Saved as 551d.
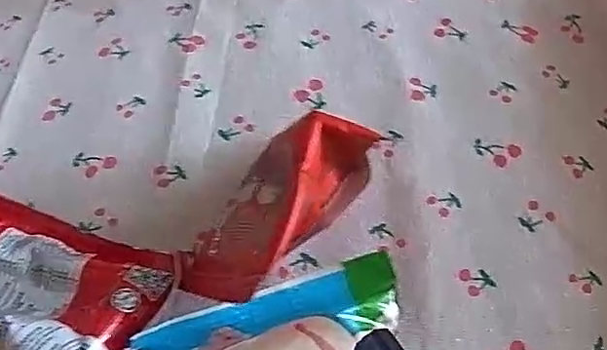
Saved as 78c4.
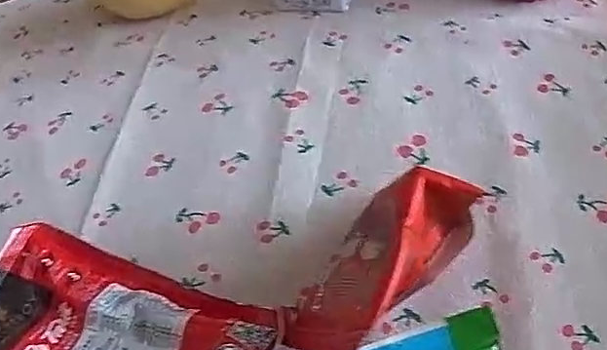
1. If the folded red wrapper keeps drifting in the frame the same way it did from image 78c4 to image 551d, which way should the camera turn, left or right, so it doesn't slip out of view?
Left
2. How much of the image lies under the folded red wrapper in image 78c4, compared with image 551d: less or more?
Less
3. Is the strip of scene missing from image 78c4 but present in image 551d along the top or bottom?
Bottom
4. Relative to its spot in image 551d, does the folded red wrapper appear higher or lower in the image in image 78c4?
Lower
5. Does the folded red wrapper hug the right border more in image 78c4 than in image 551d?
Yes
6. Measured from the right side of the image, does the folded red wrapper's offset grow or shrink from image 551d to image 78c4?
Shrink
